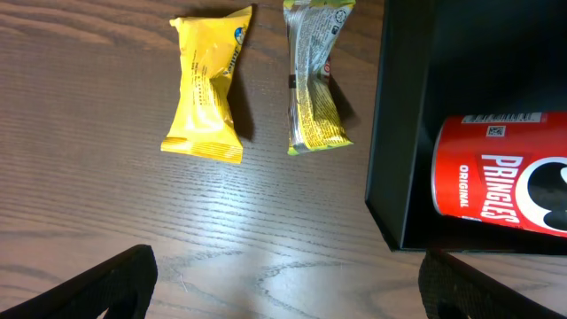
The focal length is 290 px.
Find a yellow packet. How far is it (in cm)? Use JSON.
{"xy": [201, 136], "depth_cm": 22.1}
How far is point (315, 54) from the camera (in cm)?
20.1
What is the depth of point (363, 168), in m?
0.256
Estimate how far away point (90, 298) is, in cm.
6.6
